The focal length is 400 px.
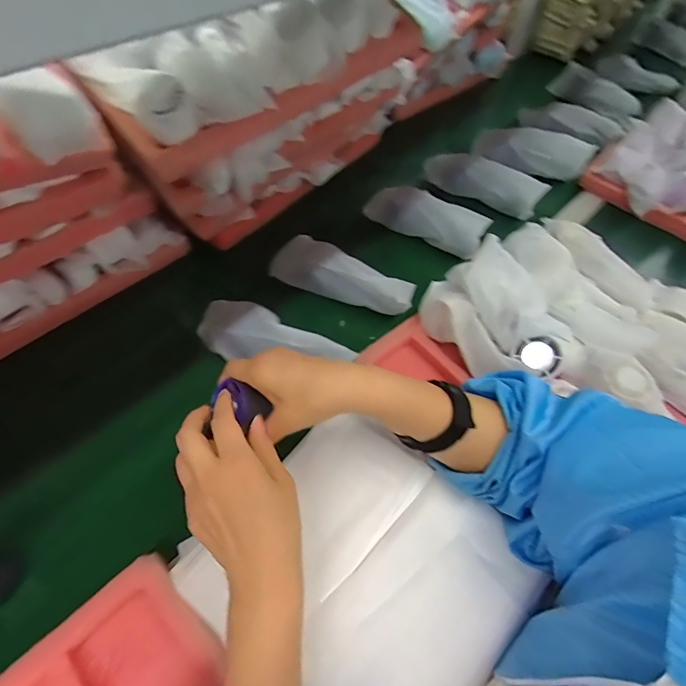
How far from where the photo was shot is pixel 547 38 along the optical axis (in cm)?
101.9

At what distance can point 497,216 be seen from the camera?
723 millimetres

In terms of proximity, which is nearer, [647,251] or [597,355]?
[597,355]

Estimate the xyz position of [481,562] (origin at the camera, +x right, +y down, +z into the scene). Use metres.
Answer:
(0.125, 0.198, 0.359)

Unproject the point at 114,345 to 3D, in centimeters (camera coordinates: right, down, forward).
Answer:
(-40.0, 0.4, 69.5)

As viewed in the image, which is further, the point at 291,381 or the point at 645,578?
the point at 291,381

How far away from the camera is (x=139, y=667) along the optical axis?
32.3cm

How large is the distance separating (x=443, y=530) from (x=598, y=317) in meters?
0.31

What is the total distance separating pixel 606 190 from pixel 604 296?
0.34 metres

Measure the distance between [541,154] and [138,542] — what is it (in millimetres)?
879

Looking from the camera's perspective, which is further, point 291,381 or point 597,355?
point 597,355

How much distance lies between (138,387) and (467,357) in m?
0.58

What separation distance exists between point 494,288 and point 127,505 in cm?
50.3

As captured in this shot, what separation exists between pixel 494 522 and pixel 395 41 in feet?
2.06

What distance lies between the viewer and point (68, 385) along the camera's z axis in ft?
2.13

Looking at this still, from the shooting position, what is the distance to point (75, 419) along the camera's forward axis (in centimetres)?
65.5

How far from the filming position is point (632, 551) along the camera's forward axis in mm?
244

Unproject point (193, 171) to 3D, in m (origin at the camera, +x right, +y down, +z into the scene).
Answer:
(-0.188, -0.215, 0.499)

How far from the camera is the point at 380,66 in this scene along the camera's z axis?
1.886 feet

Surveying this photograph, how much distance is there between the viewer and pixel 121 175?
0.47m

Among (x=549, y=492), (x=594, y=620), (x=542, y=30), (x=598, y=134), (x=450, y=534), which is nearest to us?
(x=594, y=620)

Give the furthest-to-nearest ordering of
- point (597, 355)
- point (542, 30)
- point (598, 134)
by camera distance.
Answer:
1. point (542, 30)
2. point (598, 134)
3. point (597, 355)

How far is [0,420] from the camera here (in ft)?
1.89
